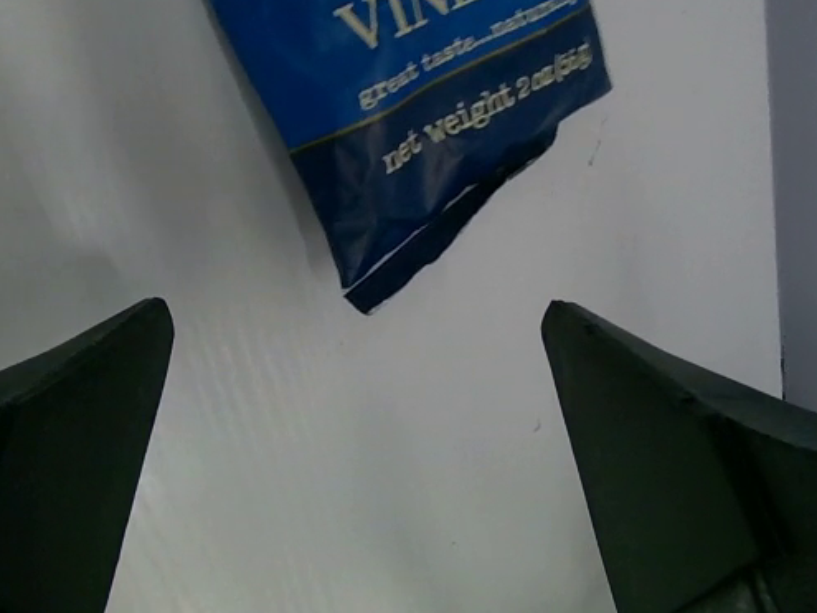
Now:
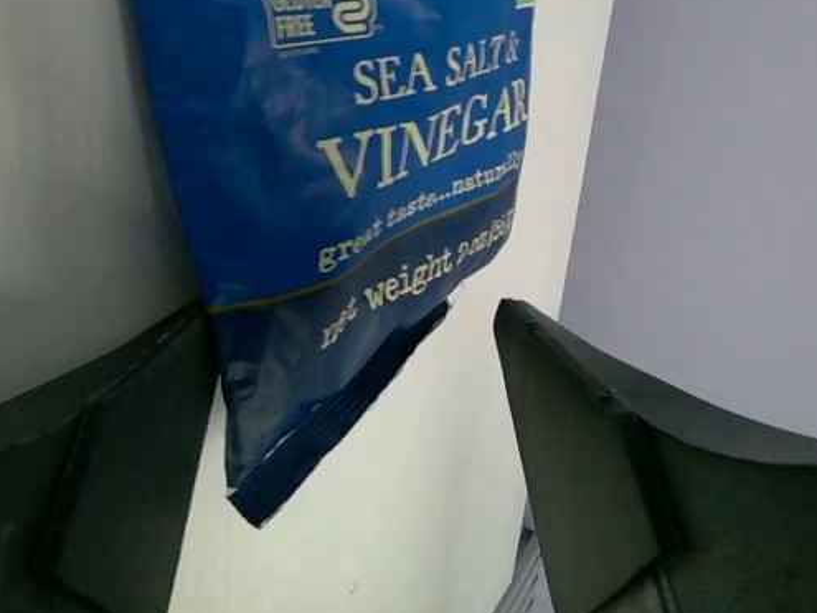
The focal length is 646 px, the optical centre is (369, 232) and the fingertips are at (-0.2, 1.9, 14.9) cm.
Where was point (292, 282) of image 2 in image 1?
[342, 120]
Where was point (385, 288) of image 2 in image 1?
[444, 124]
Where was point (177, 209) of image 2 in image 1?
[253, 85]
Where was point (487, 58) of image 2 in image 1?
out of view
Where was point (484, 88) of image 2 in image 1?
out of view
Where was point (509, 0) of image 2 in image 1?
out of view
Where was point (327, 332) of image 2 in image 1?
[388, 160]
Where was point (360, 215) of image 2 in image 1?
[386, 61]
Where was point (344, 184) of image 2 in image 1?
[364, 39]
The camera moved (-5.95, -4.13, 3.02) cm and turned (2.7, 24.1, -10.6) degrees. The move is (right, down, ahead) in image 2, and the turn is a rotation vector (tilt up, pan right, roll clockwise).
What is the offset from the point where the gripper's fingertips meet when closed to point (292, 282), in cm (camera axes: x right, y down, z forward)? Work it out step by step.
Match in image 1: (342, 120)
Lens distortion: small
Corrected for the turn = (342, 120) rotated by (-2.7, -24.1, 10.6) degrees = (72, 111)
Disparity in x = 72 − 292 = -220 px
Pixels from centre = 72 − 369 = -297 px
Depth = (focal length × move right − pixels from centre × move ahead) ÷ disparity = (646 × (-5.95) − (-297) × 3.02) ÷ (-220) = (-3843.7 − (-896.94)) ÷ (-220) = -2946.76 ÷ (-220) = 13.4 cm
Right of the camera = (x − centre x) × depth ÷ focal length = (292 − 369) × 13.4 ÷ 646 = -1.6 cm
Down from the camera = (y − centre y) × depth ÷ focal length = (282 − 232) × 13.4 ÷ 646 = 1.0 cm
From the fingertips = (right, down, depth) − fingertips = (-1.6, 1.0, 13.4) − (-0.2, 1.9, 14.9) = (-1.4, -0.9, -1.5) cm
Would closing now pinch that exact spot? maybe
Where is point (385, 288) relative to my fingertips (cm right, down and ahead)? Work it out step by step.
Match in image 1: (444, 124)
Lens distortion: small
Corrected for the turn = (444, 124) rotated by (-2.7, -24.1, 10.6) degrees = (184, 142)
Disparity in x = 184 − 385 = -201 px
Pixels from centre = 184 − 369 = -185 px
Depth = (focal length × move right − pixels from centre × move ahead) ÷ disparity = (646 × (-5.95) − (-185) × 3.02) ÷ (-201) = (-3843.7 − (-558.7)) ÷ (-201) = -3285 ÷ (-201) = 16.3 cm
Right of the camera = (x − centre x) × depth ÷ focal length = (385 − 369) × 16.3 ÷ 646 = 0.4 cm
Down from the camera = (y − centre y) × depth ÷ focal length = (288 − 232) × 16.3 ÷ 646 = 1.4 cm
From the fingertips = (right, down, depth) − fingertips = (0.4, 1.4, 16.3) − (-0.2, 1.9, 14.9) = (0.6, -0.5, 1.4) cm
Would closing now pinch that exact spot? maybe
